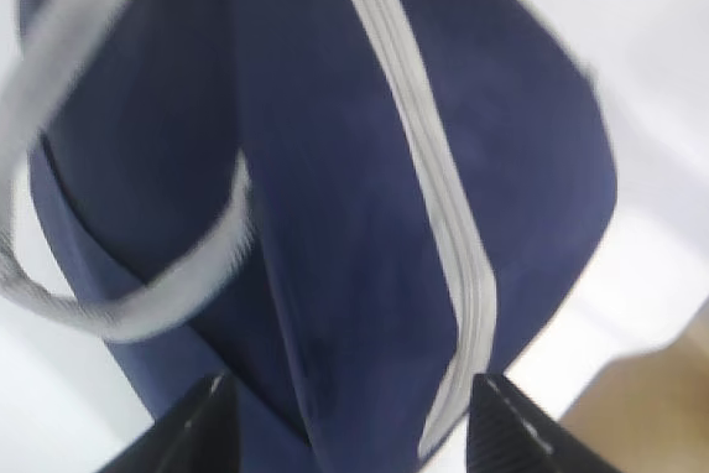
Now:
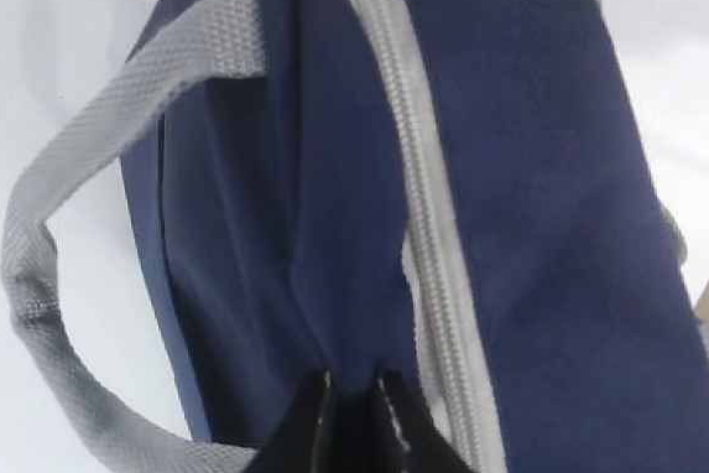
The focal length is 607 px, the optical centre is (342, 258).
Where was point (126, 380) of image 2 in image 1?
out of view
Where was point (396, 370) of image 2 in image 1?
moved
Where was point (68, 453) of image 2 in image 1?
out of view
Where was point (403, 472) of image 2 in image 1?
on the gripper
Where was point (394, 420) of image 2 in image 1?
on the gripper
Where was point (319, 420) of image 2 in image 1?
on the gripper
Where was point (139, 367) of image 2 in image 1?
out of view
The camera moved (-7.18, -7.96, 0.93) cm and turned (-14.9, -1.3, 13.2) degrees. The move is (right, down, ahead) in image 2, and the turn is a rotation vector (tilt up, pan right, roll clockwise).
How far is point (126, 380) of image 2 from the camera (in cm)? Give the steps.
Match in image 1: out of view, so can't triangulate
Depth by eye: about 31.9 cm
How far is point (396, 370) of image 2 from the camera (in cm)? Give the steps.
Match in image 1: it moved, so can't triangulate
Depth by eye: about 11.3 cm
